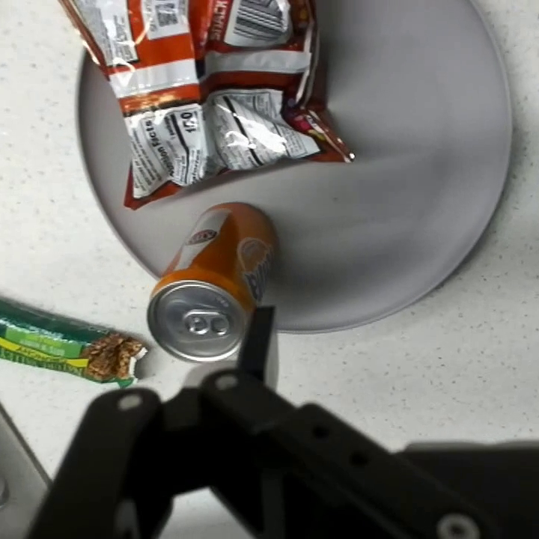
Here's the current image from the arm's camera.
The camera is separated from the orange can by 12.5 inches.
Side to side, the width of the orange can is about 2.0 inches.
